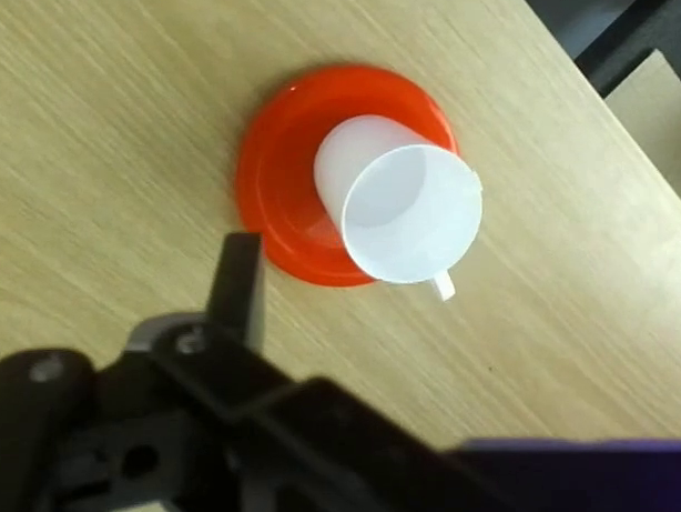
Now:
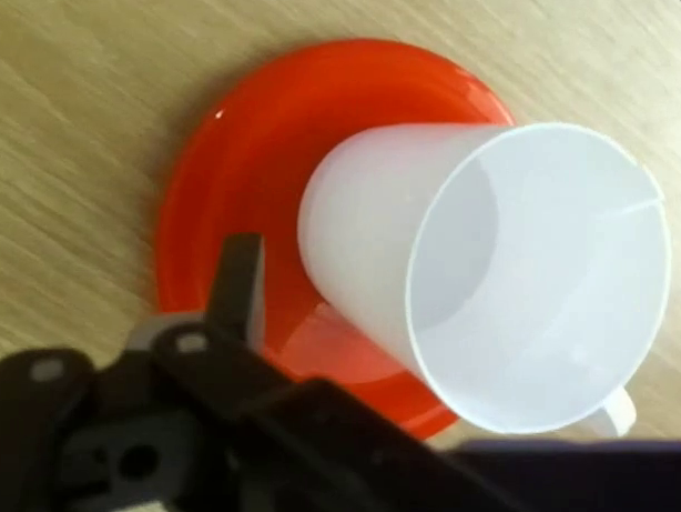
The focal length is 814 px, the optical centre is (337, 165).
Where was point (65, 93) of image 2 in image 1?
[209, 70]
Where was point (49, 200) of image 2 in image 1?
[191, 122]
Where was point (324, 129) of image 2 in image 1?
[339, 111]
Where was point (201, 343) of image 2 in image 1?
on the gripper
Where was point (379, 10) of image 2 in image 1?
[385, 50]
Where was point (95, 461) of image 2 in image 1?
on the gripper
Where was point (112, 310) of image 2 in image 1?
[212, 182]
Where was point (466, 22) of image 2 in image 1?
[435, 63]
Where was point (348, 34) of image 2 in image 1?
[364, 61]
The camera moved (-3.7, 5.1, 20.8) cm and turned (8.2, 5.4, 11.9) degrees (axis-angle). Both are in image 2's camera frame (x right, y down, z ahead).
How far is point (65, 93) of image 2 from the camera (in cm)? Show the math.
In image 1: (209, 70)
Lens distortion: small
Without the rotation = (209, 70) rotated by (-8.2, -5.4, -11.9) degrees = (125, 222)
Parallax in y = 222 − 93 = 129 px
Pixels from centre = 222 − 165 = 57 px
Depth = (focal length × move down − pixels from centre × move ahead) ÷ parallax = (814 × 5.1 − 57 × 20.8) ÷ 129 = (4151.4 − 1185.6) ÷ 129 = 2965.8 ÷ 129 = 23.0 cm
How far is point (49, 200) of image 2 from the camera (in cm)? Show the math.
In image 1: (191, 122)
Lens distortion: small
Without the rotation = (191, 122) rotated by (-8.2, -5.4, -11.9) degrees = (116, 278)
Parallax in y = 278 − 200 = 78 px
Pixels from centre = 278 − 165 = 113 px
Depth = (focal length × move down − pixels from centre × move ahead) ÷ parallax = (814 × 5.1 − 113 × 20.8) ÷ 78 = (4151.4 − 2350.4) ÷ 78 = 1801 ÷ 78 = 23.1 cm
